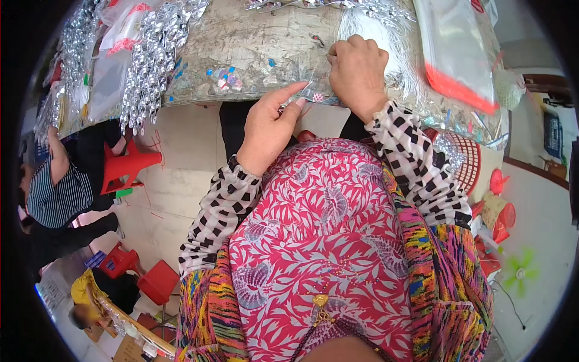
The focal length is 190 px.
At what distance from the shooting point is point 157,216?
3.950 ft

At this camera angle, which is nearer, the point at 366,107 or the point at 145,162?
the point at 366,107

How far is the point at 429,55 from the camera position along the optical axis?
0.726ft

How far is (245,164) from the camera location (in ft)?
0.743

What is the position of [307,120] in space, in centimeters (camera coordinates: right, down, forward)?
(2.8, -32.4, 93.3)

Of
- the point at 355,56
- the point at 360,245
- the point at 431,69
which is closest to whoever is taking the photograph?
the point at 360,245

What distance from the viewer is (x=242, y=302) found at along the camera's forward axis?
14.5 centimetres

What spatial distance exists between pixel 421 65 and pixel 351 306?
39.5cm

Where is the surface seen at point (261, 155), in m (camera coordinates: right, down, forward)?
(-0.050, -0.034, 0.222)

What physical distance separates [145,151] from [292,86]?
1.458m

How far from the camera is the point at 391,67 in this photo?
25.1 centimetres

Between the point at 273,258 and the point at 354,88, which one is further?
the point at 354,88

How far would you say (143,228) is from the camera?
1254 mm

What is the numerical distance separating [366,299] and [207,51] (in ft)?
1.439

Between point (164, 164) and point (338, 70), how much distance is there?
1.364m

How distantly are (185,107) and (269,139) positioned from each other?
3.832ft

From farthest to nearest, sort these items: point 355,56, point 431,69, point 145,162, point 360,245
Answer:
point 145,162 > point 431,69 > point 355,56 > point 360,245

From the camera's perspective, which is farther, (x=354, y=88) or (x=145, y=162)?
(x=145, y=162)

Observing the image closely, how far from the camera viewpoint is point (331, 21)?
0.233 meters

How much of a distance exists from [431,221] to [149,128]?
162.6 cm

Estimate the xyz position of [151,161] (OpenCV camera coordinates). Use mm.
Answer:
(-1156, -160, 1063)

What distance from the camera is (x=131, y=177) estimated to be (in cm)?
108.5

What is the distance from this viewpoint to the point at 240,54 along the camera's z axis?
25.5 centimetres
